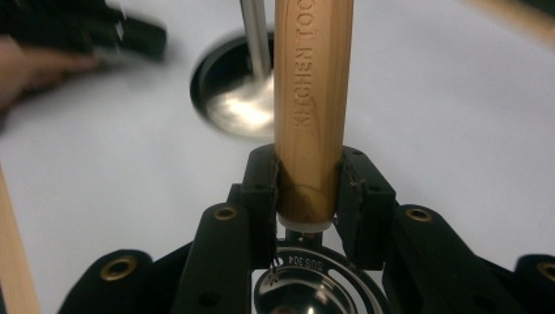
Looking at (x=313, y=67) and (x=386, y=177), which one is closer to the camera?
(x=313, y=67)

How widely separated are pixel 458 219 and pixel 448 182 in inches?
1.15

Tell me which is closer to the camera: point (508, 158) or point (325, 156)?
point (325, 156)

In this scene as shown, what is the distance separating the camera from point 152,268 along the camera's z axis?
0.199 ft

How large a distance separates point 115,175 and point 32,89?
0.507ft

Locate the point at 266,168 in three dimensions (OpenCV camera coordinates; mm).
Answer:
(-3, 4, 89)

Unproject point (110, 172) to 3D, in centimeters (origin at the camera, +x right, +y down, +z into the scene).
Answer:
(-14.5, 1.3, 24.6)

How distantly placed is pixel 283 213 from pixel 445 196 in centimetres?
17.2

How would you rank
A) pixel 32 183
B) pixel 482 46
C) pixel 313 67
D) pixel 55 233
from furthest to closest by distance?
pixel 482 46, pixel 32 183, pixel 55 233, pixel 313 67

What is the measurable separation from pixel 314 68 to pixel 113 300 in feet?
0.249

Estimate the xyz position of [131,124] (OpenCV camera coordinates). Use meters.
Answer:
(-0.138, -0.030, 0.268)

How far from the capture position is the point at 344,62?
0.088 meters

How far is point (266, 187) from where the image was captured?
78 millimetres

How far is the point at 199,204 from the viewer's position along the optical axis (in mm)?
227

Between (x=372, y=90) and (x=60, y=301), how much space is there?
30.2 cm

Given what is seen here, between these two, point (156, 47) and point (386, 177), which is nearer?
point (386, 177)

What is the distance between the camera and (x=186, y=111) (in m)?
0.272

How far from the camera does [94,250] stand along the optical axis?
215 mm

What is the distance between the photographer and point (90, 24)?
249mm

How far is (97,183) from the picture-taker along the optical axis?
24.2 centimetres

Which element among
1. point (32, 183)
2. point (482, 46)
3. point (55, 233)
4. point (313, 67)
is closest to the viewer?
point (313, 67)

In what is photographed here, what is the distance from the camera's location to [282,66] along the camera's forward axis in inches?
3.50

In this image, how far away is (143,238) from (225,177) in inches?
3.08
